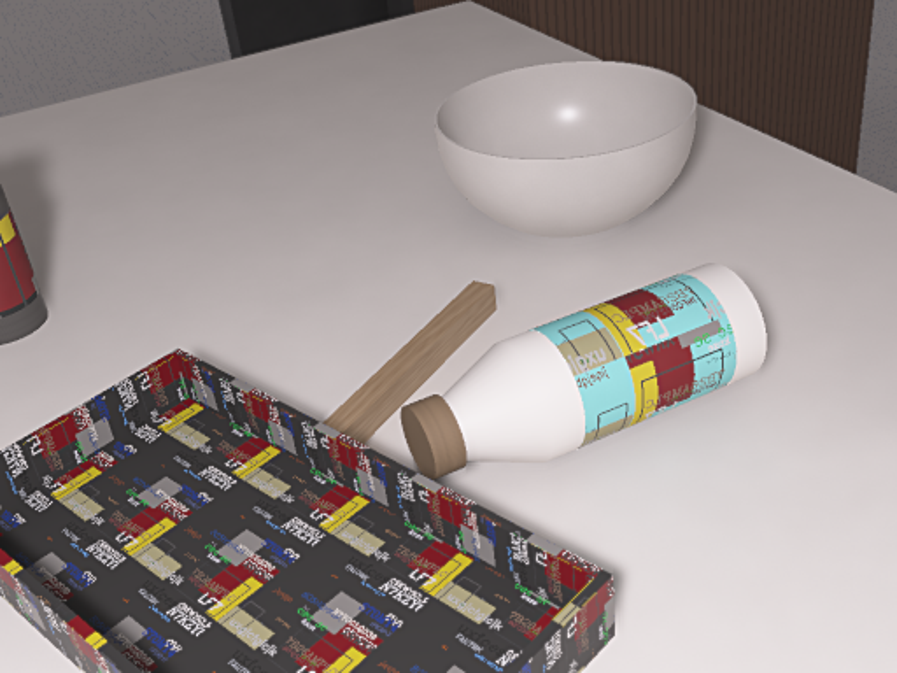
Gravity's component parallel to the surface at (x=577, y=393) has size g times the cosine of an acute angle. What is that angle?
29°
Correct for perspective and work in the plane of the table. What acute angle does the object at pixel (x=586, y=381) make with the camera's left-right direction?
27°
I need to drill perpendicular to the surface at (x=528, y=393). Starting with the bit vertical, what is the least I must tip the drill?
50°
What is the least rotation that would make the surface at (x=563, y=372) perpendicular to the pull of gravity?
40°
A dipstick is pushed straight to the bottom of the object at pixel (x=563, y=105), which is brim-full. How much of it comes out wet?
55 mm
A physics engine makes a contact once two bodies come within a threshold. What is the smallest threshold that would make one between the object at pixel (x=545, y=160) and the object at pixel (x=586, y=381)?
87 mm
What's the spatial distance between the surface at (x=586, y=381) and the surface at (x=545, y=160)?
160 mm
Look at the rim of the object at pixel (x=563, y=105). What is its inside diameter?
138 mm
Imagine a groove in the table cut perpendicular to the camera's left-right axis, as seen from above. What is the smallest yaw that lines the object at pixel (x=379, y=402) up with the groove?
36°
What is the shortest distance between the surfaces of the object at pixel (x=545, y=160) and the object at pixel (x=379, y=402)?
51 mm
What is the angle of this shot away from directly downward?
57°
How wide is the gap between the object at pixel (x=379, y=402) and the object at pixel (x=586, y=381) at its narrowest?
29 mm
